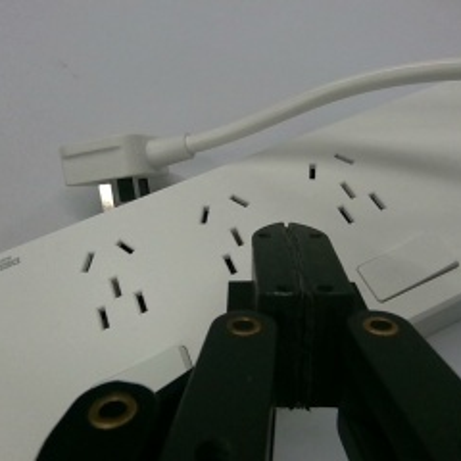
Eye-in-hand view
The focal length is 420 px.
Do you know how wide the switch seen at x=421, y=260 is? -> 1.3 centimetres
